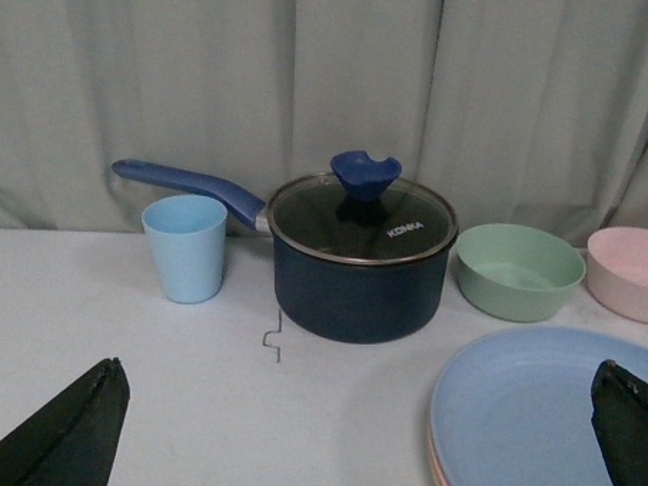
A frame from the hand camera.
Query: Is the gap between the fingertips and the light blue cup at x=192, y=246 smaller than 80 cm?
(A) Yes (B) No
Result: (A)
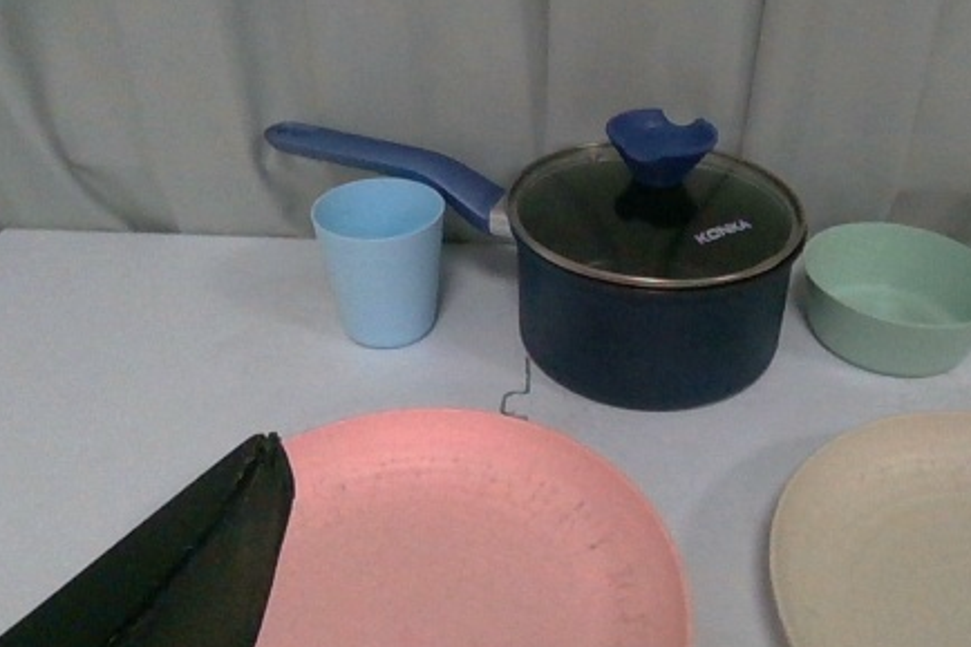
Query: Is the gap between the fingertips and the light blue cup at x=403, y=269 smaller than 70 cm?
(A) No (B) Yes
Result: (B)
